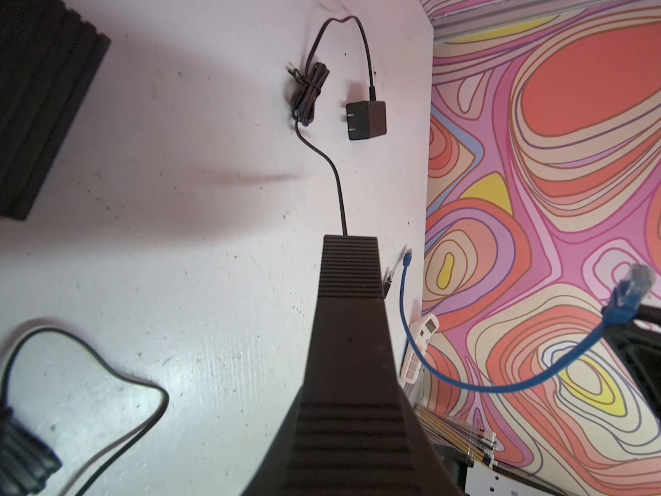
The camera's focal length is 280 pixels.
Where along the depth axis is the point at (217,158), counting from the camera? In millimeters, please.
174 millimeters
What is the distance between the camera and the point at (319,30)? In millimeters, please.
244 millimeters
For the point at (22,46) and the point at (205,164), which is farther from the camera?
the point at (205,164)
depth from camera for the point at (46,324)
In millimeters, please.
120 millimeters
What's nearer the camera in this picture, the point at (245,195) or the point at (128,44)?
the point at (128,44)
